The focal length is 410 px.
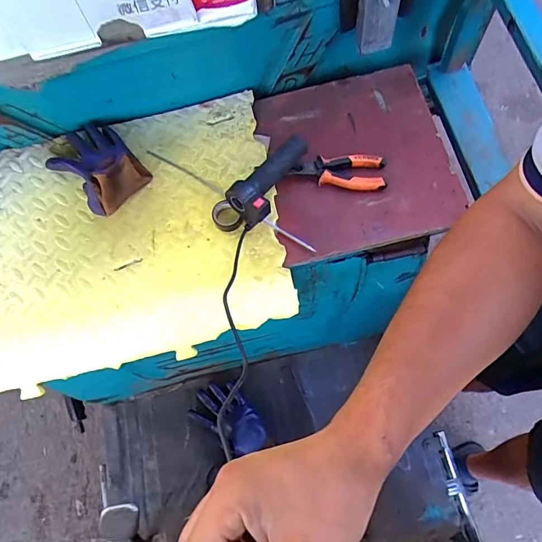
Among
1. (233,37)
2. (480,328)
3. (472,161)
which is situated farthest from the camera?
(472,161)

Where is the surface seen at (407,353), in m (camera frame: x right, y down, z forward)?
(0.093, 0.057, 0.285)

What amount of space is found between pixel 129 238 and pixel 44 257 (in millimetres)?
133

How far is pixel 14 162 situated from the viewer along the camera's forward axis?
2.245 ft

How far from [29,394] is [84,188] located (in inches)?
12.63

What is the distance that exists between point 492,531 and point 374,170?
3.503 ft

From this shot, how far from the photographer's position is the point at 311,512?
0.764ft

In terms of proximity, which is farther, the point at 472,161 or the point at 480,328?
the point at 472,161

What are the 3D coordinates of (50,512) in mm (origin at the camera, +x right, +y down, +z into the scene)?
(-628, 687, 1181)

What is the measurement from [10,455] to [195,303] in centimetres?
105.8

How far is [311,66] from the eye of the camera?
27.04 inches

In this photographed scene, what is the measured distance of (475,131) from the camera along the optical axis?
65.5cm

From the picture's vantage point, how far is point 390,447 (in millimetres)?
256

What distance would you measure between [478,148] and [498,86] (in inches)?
48.59

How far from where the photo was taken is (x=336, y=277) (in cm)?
67.3

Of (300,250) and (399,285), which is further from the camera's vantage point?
(399,285)

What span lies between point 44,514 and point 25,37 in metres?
1.215

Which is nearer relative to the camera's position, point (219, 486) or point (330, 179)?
point (219, 486)

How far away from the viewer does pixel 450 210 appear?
60.9cm

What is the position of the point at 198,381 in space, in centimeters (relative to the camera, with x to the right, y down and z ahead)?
(-16.7, 25.6, 95.9)

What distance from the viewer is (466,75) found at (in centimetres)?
68.2

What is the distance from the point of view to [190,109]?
0.699 meters

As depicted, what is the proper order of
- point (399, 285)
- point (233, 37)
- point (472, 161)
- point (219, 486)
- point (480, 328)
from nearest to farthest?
point (219, 486)
point (480, 328)
point (233, 37)
point (472, 161)
point (399, 285)
